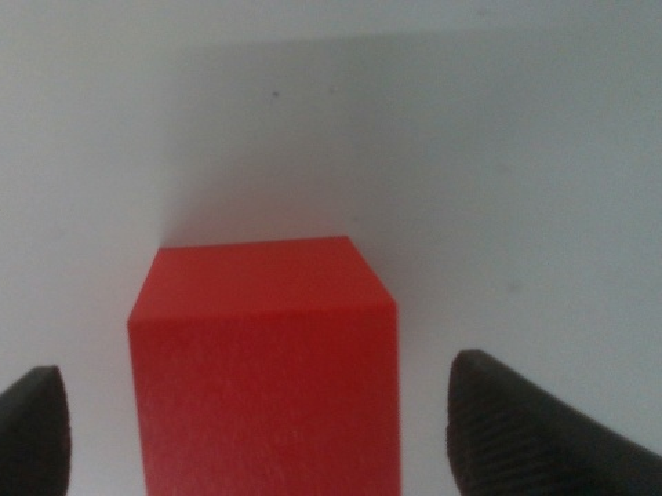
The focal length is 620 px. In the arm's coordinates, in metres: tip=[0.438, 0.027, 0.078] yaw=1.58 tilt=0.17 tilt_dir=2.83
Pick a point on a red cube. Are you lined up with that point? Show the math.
Red cube: pixel (264, 360)
Spot straight below the gripper: (263, 410)
Error right in the image: about 0.000 m
Error up in the image: about 0.012 m
Image right, in the arm's axes = (cos(yaw), sin(yaw)) = (cos(1.58), sin(1.58)) = (-0.009, 1.000)
Image up, in the arm's axes = (-sin(yaw), cos(yaw)) = (-1.000, -0.009)
Move = error right * image right + error up * image up = 0.000 * (-0.009, 1.000) + 0.012 * (-1.000, -0.009) = (-0.012, 0.000) m
New position = tip + move = (0.438, 0.027) + (-0.012, 0.000) = (0.426, 0.027) m
Distance to move = sqrt((-0.012)^2 + 0.000^2) = 0.012 m
Lined up (within 0.02 m)? 0.012 < 0.02, so yes
